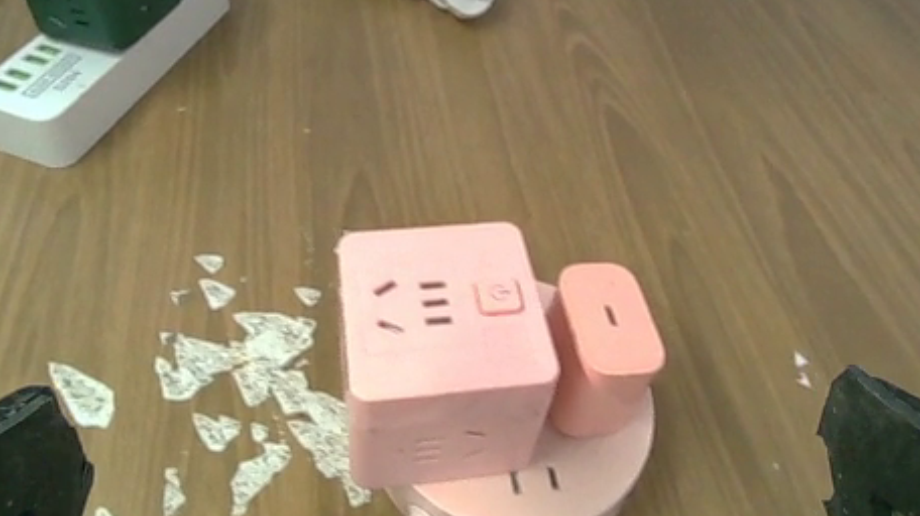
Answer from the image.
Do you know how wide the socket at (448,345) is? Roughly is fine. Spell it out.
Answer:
two inches
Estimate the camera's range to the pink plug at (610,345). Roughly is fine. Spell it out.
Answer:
ten inches
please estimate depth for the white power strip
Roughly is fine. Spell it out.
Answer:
fourteen inches
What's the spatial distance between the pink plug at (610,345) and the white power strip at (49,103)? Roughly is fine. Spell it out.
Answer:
eleven inches
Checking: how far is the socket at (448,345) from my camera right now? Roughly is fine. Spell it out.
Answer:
nine inches
